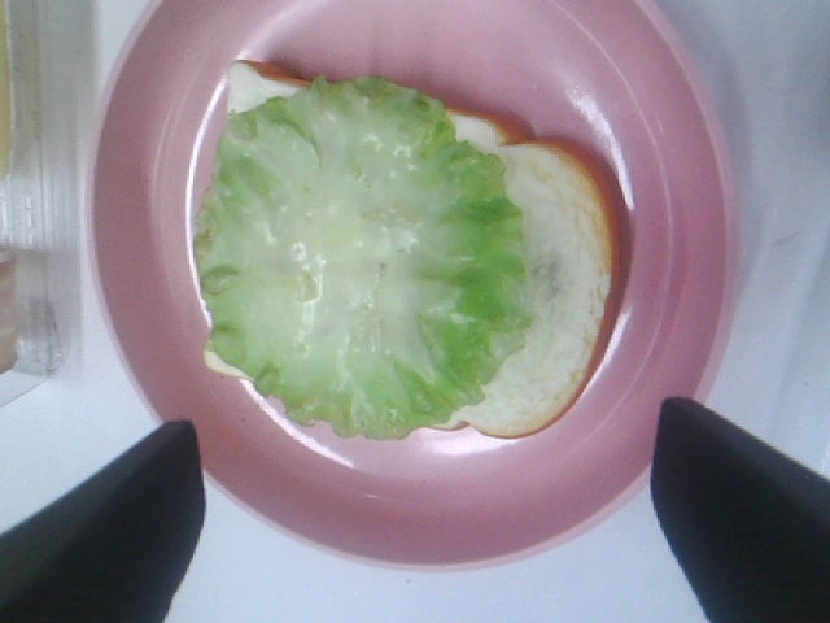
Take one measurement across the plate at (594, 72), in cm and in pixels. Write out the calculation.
True size: about 20.2 cm
Edges: (99, 282), (732, 282)
Size in pixels = 732 - 99 = 633 px
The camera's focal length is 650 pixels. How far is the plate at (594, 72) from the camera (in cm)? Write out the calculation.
Distance from the camera = focal length * true size / size in pixels = 650 * 20.2 / 633 = 20.7 cm
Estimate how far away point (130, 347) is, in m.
0.232
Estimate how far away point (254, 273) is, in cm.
20.6
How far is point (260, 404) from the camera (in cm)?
25.6
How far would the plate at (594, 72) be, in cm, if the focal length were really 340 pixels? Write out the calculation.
Distance from the camera = focal length * true size / size in pixels = 340 * 20.2 / 633 = 10.8 cm
